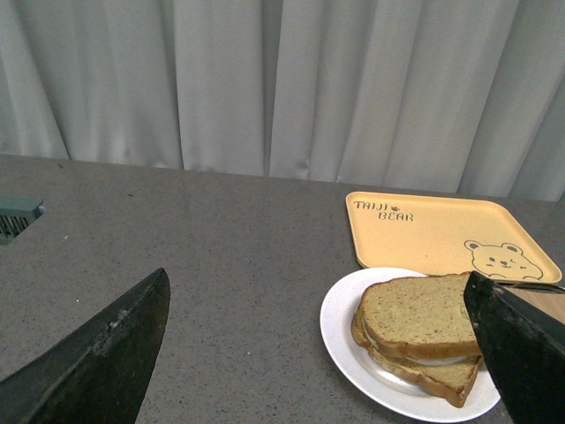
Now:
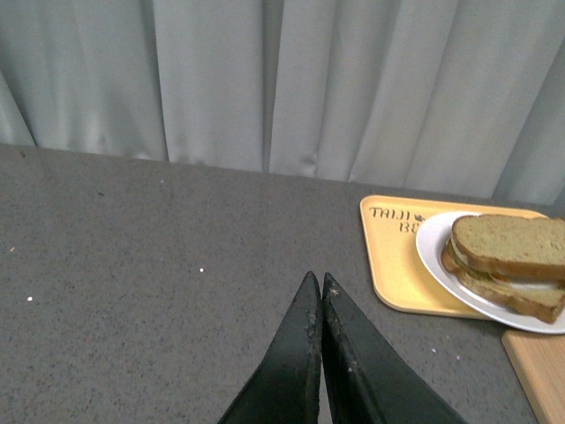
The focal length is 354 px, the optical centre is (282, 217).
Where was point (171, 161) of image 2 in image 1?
[186, 169]
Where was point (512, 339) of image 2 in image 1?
hidden
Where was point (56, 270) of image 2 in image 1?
[103, 252]
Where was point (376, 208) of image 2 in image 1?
[359, 202]
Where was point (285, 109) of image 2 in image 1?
[282, 122]
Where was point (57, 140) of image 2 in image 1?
[88, 154]
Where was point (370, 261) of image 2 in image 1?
[354, 239]
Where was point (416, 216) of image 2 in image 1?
[392, 207]
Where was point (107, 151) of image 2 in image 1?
[131, 162]
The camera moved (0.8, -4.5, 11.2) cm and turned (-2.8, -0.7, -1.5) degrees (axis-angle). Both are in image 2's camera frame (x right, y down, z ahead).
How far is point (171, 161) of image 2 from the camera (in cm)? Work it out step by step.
Same point in image 1: (186, 169)
Lens distortion: small
Corrected for the turn = (186, 169) rotated by (2.8, 0.7, 1.5) degrees = (191, 149)
Disparity in x = 191 - 171 = 20 px
Pixels from centre = 191 - 282 = -91 px
Depth = (focal length * move right - pixels from centre * move ahead) / disparity = (354 * 0.8 - (-91) * 11.2) / 20 = (283.2 - (-1019.2)) / 20 = 1302.4 / 20 = 65.1 cm
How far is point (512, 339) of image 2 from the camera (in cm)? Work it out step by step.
Same point in image 1: hidden, so can't triangulate
Depth ~ 37.1 cm
